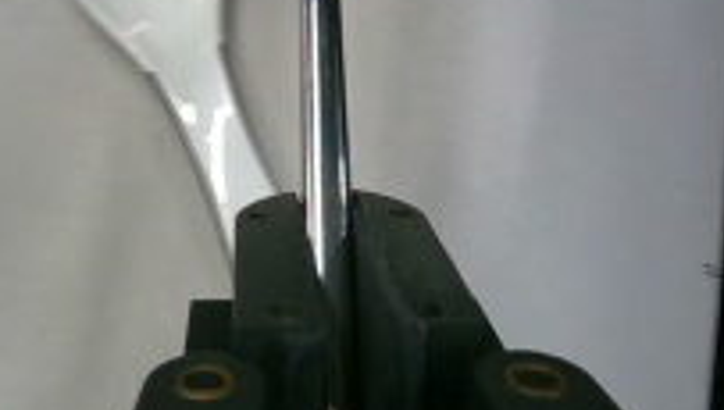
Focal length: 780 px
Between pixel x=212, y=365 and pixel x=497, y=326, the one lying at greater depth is pixel x=497, y=326.
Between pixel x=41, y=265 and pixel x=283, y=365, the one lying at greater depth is pixel x=41, y=265.
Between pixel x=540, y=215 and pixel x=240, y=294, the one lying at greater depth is pixel x=540, y=215.
